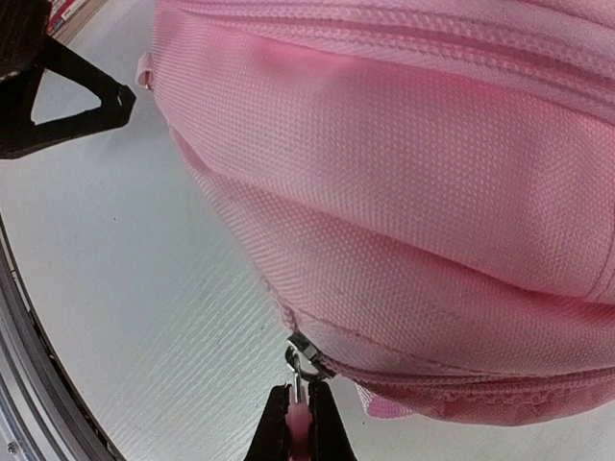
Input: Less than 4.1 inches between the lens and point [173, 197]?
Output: No.
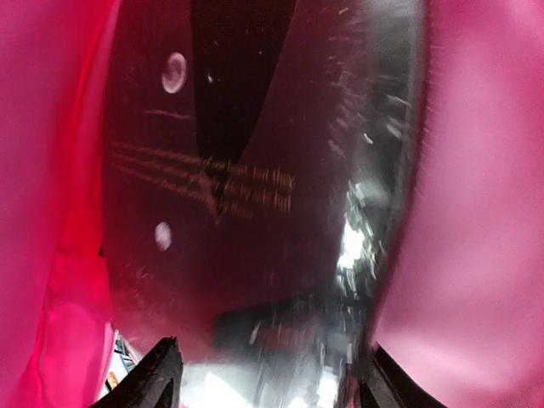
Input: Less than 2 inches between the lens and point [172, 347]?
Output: No.
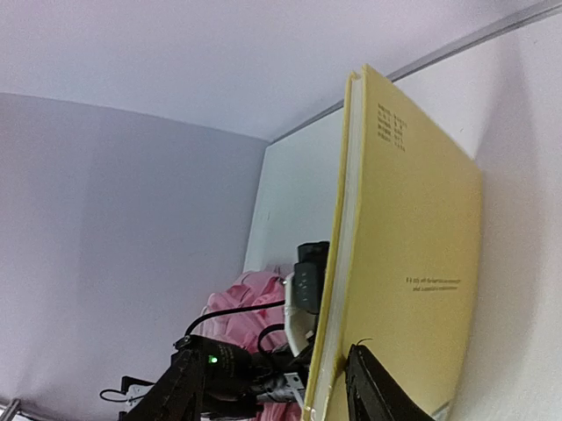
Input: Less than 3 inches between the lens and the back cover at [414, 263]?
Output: No.
